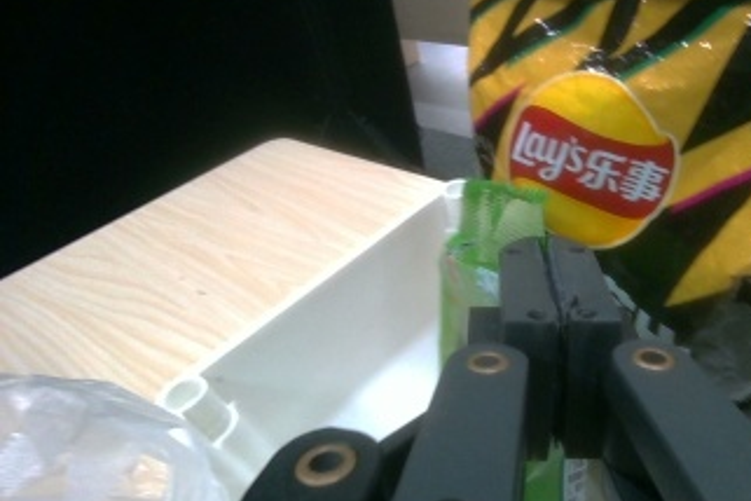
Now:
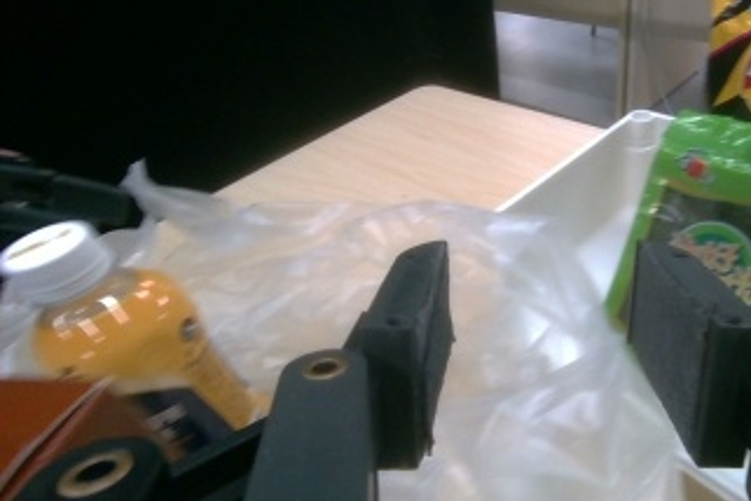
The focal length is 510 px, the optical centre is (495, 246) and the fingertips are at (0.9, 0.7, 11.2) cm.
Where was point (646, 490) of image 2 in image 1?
out of view
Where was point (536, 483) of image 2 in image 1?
out of view
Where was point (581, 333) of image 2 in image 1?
out of view
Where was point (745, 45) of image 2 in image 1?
[505, 115]
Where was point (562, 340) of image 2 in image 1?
out of view
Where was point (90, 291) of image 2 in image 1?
out of view
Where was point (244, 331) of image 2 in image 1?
out of view
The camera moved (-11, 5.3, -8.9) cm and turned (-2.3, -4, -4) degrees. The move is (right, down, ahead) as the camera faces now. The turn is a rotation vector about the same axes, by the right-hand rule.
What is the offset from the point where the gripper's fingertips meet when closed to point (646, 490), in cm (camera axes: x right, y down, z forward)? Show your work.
Match in image 1: out of view, so can't triangulate
Estimated depth ≈ 14.7 cm
Right of the camera = (x - centre x) * depth / focal length = (646 - 495) * 14.7 / 510 = 4.4 cm
Down from the camera = (y - centre y) * depth / focal length = (490 - 246) * 14.7 / 510 = 7.0 cm
Offset = (right, down, depth) - fingertips = (4.4, 7.0, 14.7) - (0.9, 0.7, 11.2) = (3.5, 6.3, 3.5) cm
Between the fingers? no
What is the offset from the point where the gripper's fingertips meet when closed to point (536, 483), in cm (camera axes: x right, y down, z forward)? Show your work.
Match in image 1: out of view, so can't triangulate
Estimated depth ≈ 14.3 cm
Right of the camera = (x - centre x) * depth / focal length = (536 - 495) * 14.3 / 510 = 1.1 cm
Down from the camera = (y - centre y) * depth / focal length = (483 - 246) * 14.3 / 510 = 6.6 cm
Offset = (right, down, depth) - fingertips = (1.1, 6.6, 14.3) - (0.9, 0.7, 11.2) = (0.2, 5.9, 3.1) cm
Between the fingers? no
